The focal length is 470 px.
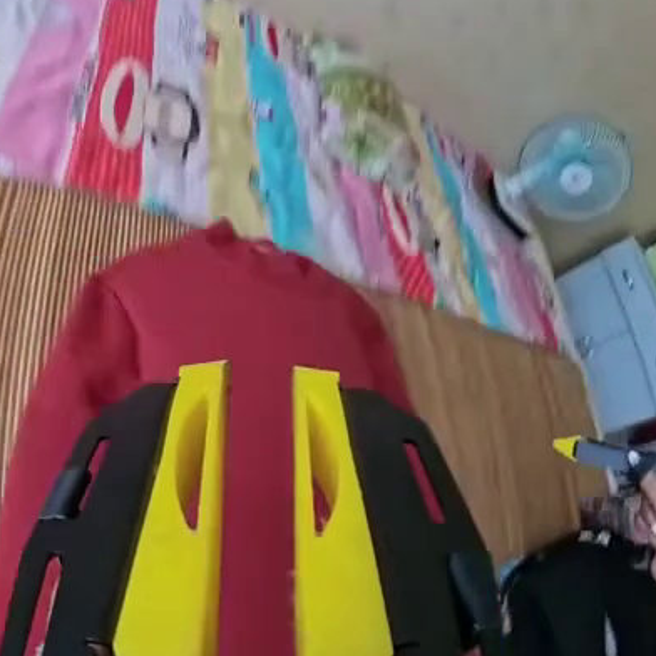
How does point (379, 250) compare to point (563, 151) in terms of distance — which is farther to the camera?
point (563, 151)

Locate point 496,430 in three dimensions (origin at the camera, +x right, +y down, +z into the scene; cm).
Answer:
(39.3, 23.0, 104.4)

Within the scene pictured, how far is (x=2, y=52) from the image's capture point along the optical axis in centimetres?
60.4

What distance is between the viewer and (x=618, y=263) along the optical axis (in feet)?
8.171

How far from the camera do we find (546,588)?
28.34 inches

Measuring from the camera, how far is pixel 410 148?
4.441ft

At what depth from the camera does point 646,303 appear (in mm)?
2323

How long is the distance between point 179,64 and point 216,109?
0.460 ft

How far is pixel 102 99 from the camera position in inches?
27.71

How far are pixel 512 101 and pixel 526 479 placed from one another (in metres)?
1.349

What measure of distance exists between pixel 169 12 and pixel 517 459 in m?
1.341

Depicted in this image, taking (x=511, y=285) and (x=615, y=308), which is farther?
(x=615, y=308)

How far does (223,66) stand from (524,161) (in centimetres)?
112.5

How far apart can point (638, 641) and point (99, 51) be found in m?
1.595

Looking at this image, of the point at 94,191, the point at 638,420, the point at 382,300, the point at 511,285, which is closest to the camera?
the point at 94,191

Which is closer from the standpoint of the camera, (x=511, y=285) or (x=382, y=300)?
(x=382, y=300)

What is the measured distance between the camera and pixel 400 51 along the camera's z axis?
1.395 m

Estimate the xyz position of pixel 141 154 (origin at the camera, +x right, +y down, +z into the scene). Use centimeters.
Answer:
(-29.6, -28.9, 70.6)

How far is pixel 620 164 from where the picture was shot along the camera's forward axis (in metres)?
1.424

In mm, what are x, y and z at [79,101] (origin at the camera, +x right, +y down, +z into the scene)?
(-398, -388, 668)

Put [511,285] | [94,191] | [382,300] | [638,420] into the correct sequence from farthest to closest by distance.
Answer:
[638,420] → [511,285] → [382,300] → [94,191]

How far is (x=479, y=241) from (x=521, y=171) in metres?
0.425

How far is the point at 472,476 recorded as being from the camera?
0.913 meters
